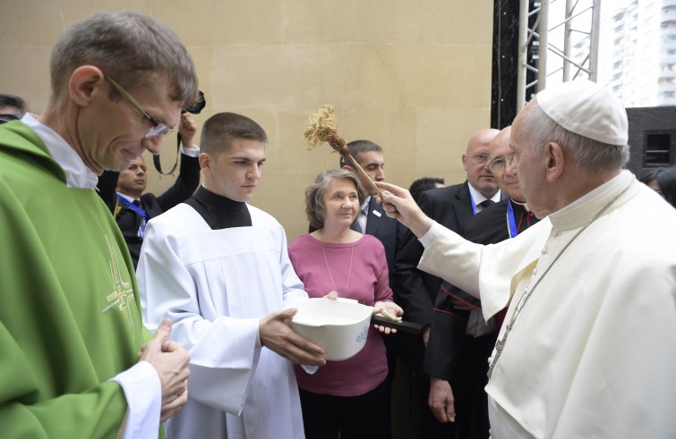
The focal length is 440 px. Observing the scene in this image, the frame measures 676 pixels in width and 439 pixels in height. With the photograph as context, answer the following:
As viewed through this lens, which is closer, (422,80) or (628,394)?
(628,394)

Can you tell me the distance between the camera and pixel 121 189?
374 centimetres

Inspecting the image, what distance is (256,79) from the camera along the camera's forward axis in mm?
4750

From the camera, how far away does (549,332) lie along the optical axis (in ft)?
4.89

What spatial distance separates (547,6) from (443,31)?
1.26 m

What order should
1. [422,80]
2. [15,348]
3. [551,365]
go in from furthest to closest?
1. [422,80]
2. [551,365]
3. [15,348]

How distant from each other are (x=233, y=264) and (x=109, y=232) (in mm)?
893

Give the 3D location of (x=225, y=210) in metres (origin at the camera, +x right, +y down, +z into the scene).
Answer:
(-0.61, -0.05, 2.38)

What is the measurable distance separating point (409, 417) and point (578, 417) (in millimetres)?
2512

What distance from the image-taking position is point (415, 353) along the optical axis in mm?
3197

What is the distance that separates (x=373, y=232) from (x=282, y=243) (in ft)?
3.74

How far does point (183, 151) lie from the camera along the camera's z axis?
3664 mm

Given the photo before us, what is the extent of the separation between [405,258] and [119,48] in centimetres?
254

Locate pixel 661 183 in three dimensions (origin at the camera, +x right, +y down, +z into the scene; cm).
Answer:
(239, -26, 324)

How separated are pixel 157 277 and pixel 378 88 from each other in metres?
3.40

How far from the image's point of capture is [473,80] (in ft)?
15.4

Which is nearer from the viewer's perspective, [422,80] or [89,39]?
[89,39]

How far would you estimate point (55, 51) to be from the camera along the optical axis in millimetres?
1166

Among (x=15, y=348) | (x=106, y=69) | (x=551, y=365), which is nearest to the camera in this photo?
(x=15, y=348)

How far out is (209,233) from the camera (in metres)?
2.26

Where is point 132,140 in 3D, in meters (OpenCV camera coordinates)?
(-0.58, -0.22, 1.22)

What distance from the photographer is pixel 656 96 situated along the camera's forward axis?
516 inches

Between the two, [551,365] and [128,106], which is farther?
[551,365]
